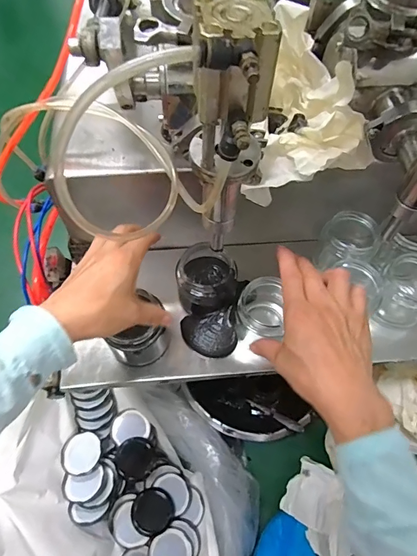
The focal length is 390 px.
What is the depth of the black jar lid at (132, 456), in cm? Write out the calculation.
Edges: (135, 437), (135, 480)
Physical size ≈ 7.0 cm
Apparent size = 480 - 437 = 43 px
Depth = focal length × physical size / apparent size = 390 × 7.0 / 43 = 63.5 cm
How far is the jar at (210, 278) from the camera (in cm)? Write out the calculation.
Edges: (206, 242), (206, 313)
Physical size ≈ 8.2 cm
Apparent size = 313 - 242 = 71 px
Depth = focal length × physical size / apparent size = 390 × 8.2 / 71 = 45.0 cm
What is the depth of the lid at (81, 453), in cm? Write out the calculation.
Edges: (81, 432), (81, 475)
Physical size ≈ 6.9 cm
Apparent size = 475 - 432 = 43 px
Depth = focal length × physical size / apparent size = 390 × 6.9 / 43 = 62.6 cm
